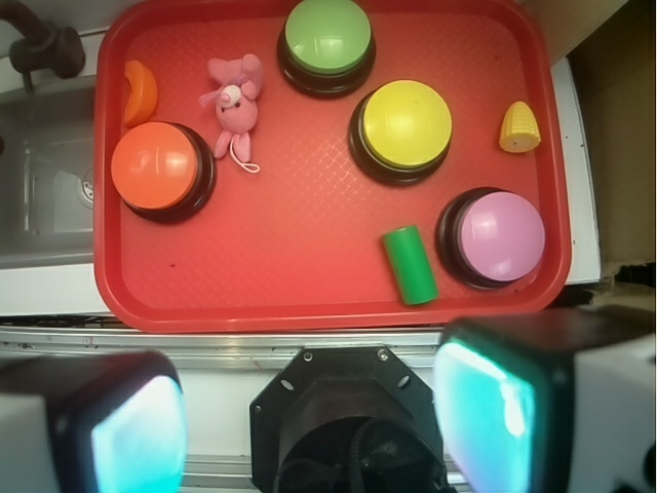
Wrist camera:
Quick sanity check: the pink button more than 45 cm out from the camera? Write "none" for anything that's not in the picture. no
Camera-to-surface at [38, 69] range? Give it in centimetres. 29.0 cm
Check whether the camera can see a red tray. yes
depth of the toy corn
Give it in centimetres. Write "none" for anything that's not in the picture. 27.9 cm
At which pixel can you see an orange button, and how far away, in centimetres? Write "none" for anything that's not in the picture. [155, 163], 26.5 cm
